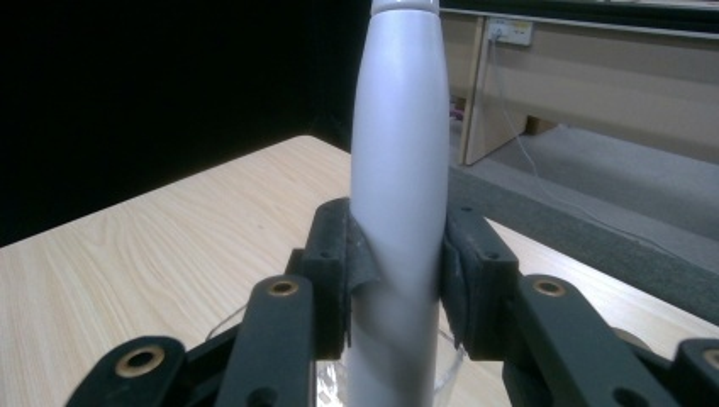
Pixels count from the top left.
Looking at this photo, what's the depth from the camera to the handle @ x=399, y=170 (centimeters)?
8.2 centimeters.
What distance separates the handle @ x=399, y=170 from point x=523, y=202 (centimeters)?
177.8 centimeters.
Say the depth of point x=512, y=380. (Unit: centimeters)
6.7 centimeters.
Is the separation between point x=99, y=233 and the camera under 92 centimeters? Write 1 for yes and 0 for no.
1
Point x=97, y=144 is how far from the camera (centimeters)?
56.1 centimeters.
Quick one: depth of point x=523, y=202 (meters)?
1.696 meters.
